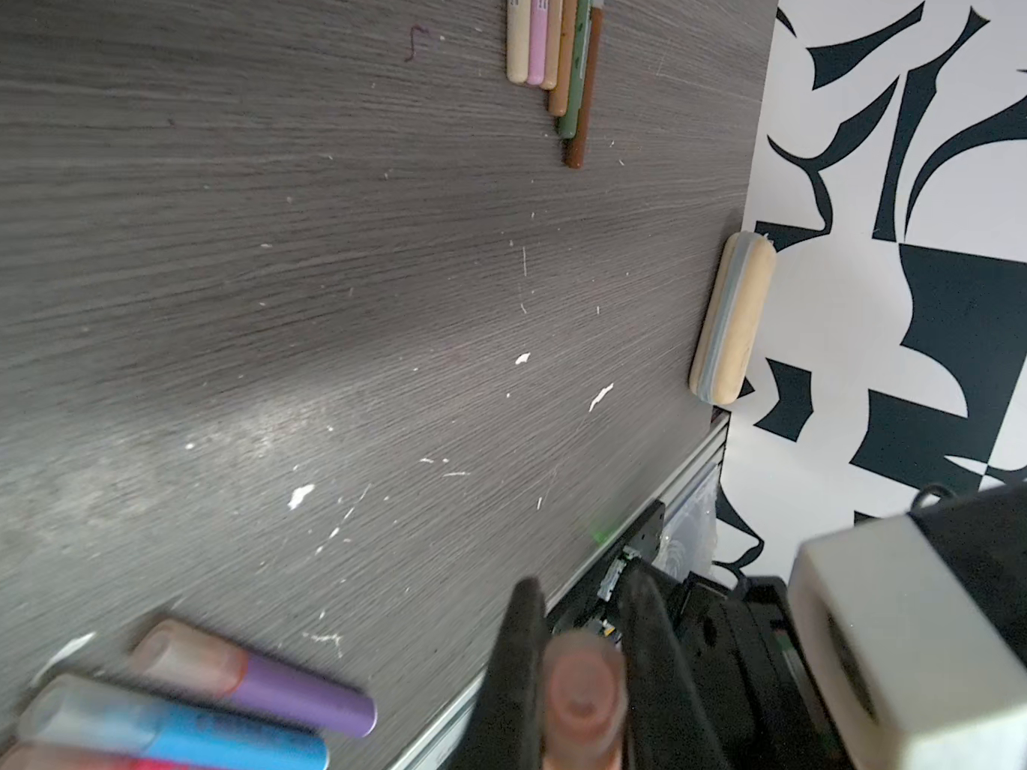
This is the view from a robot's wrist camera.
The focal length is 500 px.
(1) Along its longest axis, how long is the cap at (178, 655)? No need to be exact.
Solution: I'd put the cap at (178, 655) at 4 centimetres.
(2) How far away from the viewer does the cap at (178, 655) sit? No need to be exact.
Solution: 17 centimetres, roughly.
